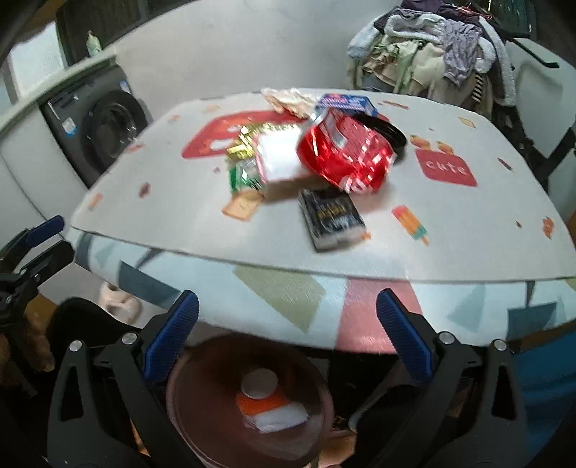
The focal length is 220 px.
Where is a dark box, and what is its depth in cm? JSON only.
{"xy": [331, 219], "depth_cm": 20.0}
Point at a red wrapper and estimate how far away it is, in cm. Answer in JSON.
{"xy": [345, 154], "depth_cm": 21.7}
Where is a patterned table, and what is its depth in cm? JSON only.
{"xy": [251, 234], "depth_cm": 22.6}
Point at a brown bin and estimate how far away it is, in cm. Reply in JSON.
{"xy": [248, 403], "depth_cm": 40.3}
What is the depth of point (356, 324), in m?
0.16
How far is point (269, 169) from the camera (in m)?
0.24
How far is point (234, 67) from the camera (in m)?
0.93
